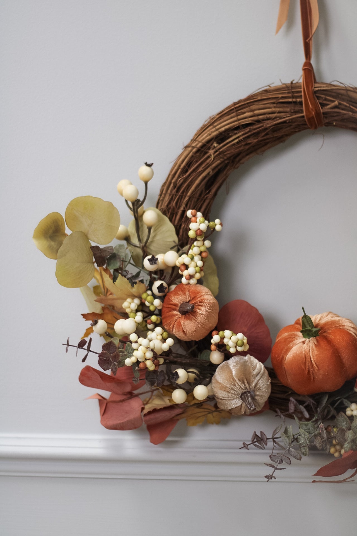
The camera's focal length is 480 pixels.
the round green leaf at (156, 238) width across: 57mm.
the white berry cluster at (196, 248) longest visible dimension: 80mm.
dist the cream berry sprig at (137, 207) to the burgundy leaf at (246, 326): 189mm.
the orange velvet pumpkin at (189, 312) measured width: 64mm.
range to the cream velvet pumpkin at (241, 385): 520mm.
